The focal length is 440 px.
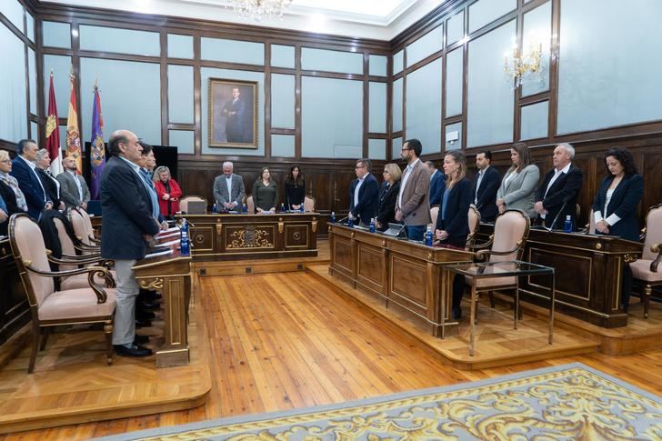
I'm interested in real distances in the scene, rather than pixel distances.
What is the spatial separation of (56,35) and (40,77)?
78 centimetres

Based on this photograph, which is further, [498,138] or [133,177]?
[498,138]

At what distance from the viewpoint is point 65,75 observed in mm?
7461

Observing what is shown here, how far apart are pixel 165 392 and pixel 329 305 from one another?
2.30 meters

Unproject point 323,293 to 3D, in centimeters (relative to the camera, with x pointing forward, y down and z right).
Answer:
(507, 85, -9)

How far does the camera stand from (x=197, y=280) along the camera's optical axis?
18.3ft

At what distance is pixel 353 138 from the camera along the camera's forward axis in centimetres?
923

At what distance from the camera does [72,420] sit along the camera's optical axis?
2.24m

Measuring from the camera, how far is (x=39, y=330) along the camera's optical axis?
2680 mm

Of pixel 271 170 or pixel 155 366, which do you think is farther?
pixel 271 170

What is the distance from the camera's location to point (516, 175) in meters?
4.52

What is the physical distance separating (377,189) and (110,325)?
3249 mm

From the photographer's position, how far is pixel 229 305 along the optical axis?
14.8 ft

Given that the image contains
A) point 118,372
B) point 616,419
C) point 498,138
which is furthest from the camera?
point 498,138

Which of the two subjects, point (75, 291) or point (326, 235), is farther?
point (326, 235)

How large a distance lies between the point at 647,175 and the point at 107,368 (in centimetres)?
507

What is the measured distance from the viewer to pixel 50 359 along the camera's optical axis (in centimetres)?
289

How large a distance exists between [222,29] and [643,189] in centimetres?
729

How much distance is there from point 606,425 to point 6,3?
809 cm

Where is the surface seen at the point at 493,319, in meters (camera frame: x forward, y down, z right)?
(3.85, 0.87, 1.43)

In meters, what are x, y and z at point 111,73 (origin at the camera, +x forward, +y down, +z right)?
(7.72, -2.60, -3.88)

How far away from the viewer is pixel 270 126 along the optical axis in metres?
8.67

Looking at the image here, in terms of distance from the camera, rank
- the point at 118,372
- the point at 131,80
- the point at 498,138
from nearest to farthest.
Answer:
the point at 118,372
the point at 498,138
the point at 131,80
